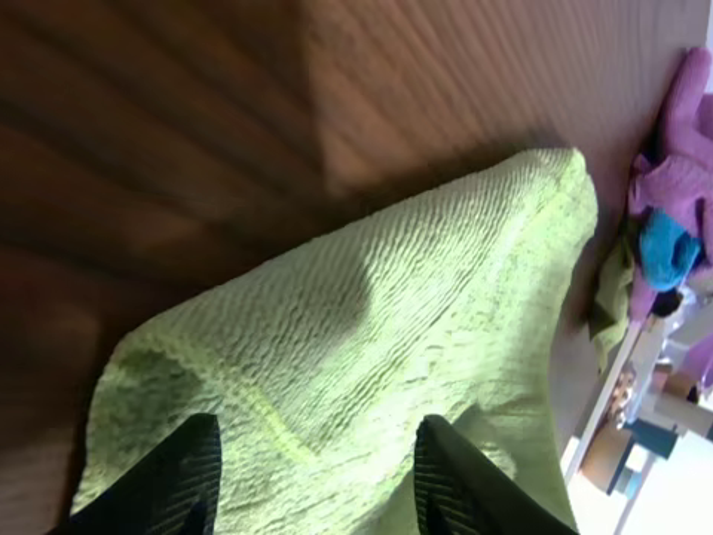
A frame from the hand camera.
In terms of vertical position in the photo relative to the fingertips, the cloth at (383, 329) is further up.
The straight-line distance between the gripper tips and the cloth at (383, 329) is 3.8 cm.
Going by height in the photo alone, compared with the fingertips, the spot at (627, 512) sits lower.
